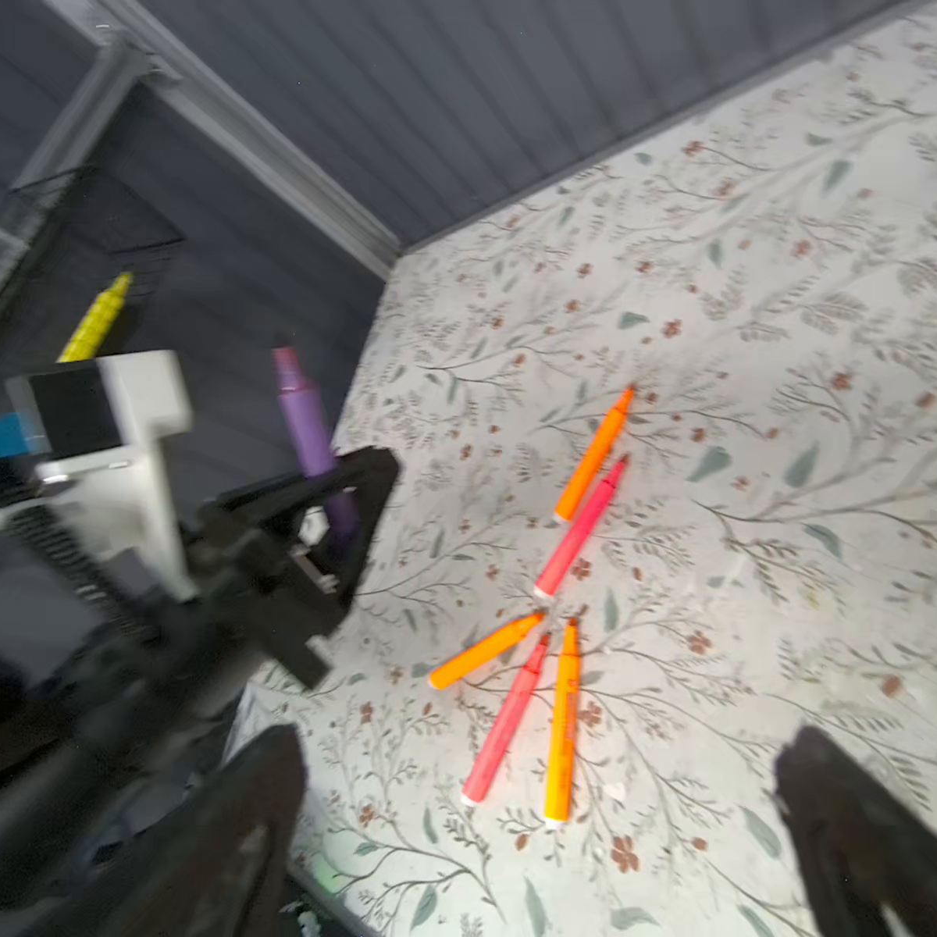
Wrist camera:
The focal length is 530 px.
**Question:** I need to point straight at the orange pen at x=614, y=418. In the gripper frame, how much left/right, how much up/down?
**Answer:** 6.2 centimetres right, then 7.8 centimetres down.

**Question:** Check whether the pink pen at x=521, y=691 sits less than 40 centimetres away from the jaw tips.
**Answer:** Yes.

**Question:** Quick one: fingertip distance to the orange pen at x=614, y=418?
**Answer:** Around 34.7 centimetres.

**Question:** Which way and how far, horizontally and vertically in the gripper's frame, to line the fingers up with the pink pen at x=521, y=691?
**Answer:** 1.3 centimetres left, then 22.9 centimetres down.

